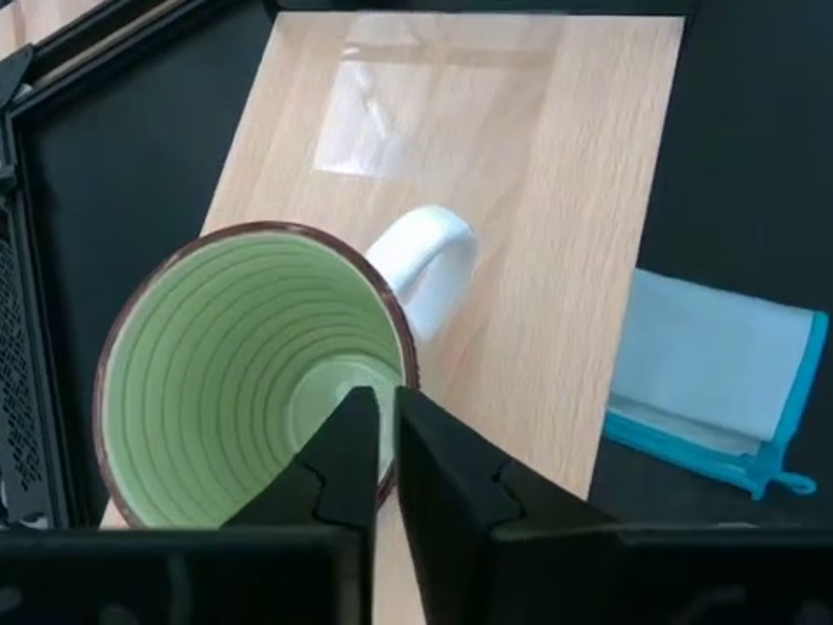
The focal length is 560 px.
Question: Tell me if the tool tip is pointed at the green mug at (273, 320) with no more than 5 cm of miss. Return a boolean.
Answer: True

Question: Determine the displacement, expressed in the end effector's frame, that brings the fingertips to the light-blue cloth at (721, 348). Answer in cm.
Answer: 20.5 cm right; 6.6 cm down; 19.1 cm forward

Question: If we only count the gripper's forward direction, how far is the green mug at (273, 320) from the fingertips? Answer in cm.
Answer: Approx. 6.4 cm

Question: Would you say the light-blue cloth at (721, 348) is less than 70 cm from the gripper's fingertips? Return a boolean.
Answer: True

